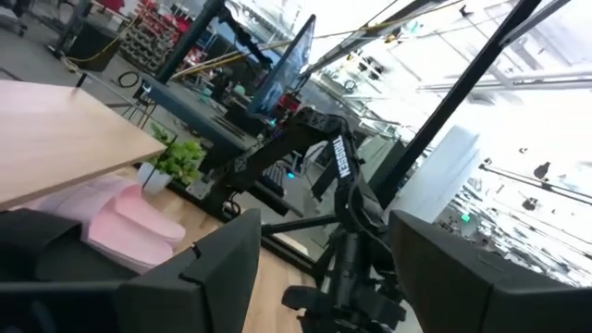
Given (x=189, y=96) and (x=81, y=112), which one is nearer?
(x=81, y=112)

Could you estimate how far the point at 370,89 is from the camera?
4.42m

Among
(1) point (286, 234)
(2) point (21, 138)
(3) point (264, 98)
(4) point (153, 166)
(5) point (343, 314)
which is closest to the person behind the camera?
(2) point (21, 138)

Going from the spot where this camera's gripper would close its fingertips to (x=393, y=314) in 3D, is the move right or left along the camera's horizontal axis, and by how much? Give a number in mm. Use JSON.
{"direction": "right", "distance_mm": 113}

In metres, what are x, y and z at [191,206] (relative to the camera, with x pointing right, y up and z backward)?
(-0.270, -0.095, -0.757)

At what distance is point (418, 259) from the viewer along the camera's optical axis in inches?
3.31

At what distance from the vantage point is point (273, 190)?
111.0cm

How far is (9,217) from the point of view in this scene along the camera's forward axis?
1.161 feet

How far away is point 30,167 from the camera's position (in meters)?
0.30

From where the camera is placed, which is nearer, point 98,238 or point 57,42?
point 98,238

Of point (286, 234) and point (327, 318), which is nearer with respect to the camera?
point (327, 318)

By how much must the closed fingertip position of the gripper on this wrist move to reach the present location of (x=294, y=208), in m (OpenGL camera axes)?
(-0.025, -0.125, -0.989)

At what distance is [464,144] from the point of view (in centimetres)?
353.6

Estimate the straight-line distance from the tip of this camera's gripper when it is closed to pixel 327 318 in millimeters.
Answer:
329

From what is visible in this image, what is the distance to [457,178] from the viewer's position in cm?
349.4

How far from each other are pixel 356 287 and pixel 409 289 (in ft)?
1.18

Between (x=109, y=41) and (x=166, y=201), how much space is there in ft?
12.13

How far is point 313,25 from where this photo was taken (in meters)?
1.20

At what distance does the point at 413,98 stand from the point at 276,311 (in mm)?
4163

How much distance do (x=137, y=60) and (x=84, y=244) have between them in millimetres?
4349

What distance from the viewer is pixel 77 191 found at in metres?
0.46

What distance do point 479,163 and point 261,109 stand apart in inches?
125.90

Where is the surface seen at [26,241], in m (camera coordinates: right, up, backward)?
(-0.309, -0.082, -0.336)

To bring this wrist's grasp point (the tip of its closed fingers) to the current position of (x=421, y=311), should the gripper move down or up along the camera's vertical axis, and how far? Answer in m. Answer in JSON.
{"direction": "down", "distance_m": 0.021}

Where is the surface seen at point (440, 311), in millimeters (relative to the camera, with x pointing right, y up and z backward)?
(35, -35, -74)

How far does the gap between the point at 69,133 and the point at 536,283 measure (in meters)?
0.50

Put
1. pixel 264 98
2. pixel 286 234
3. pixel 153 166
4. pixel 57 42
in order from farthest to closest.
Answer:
1. pixel 57 42
2. pixel 264 98
3. pixel 286 234
4. pixel 153 166
